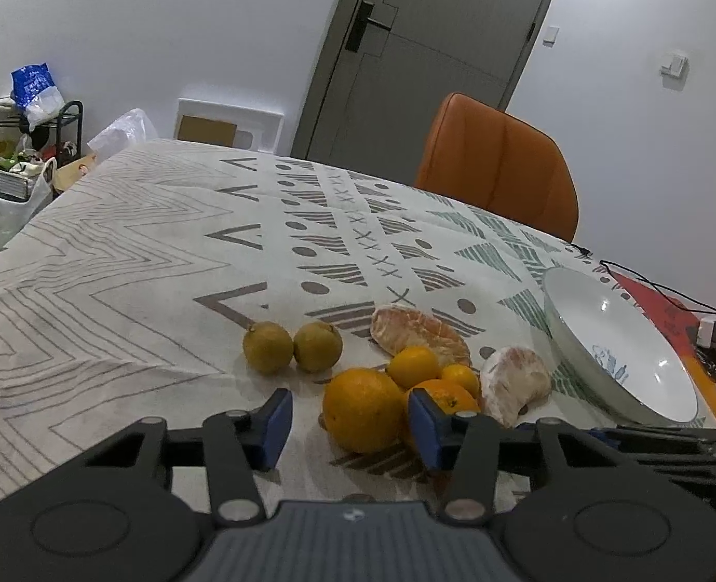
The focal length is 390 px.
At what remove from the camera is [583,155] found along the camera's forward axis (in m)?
1.17

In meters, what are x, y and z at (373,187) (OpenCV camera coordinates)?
(0.019, -0.127, 0.464)

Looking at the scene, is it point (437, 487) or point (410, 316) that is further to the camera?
point (410, 316)

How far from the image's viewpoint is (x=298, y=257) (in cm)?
27.6

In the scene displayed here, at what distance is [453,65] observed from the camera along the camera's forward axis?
1466mm

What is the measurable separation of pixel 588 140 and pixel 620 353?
45.57 inches

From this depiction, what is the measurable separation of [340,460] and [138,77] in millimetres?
1733

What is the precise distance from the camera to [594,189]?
1.12 meters

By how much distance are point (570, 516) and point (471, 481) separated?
22 mm

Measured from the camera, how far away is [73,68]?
3.705 feet

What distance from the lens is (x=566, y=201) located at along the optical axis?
2.710ft

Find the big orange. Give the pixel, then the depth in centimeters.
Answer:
(363, 409), 15.6 centimeters

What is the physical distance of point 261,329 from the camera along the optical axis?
18.6cm

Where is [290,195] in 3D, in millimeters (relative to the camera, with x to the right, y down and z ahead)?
(-67, -95, 372)

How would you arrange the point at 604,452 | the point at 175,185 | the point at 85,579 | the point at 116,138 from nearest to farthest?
the point at 85,579 < the point at 604,452 < the point at 175,185 < the point at 116,138

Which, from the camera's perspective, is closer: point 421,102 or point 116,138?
point 116,138

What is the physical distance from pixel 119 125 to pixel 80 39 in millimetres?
537

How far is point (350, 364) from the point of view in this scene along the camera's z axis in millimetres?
218
